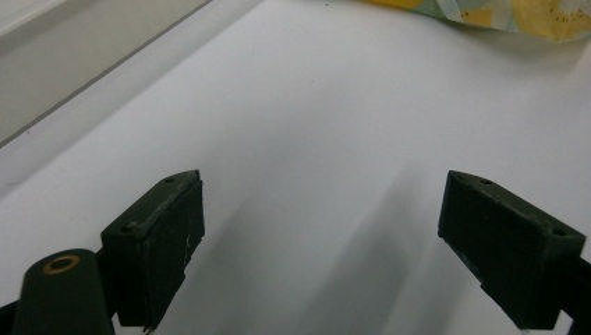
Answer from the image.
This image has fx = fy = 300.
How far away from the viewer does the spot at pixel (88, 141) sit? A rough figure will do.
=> ~13 cm
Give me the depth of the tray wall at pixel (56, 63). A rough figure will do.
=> ~12 cm
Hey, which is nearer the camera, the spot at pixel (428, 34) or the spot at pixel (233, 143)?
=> The spot at pixel (233, 143)
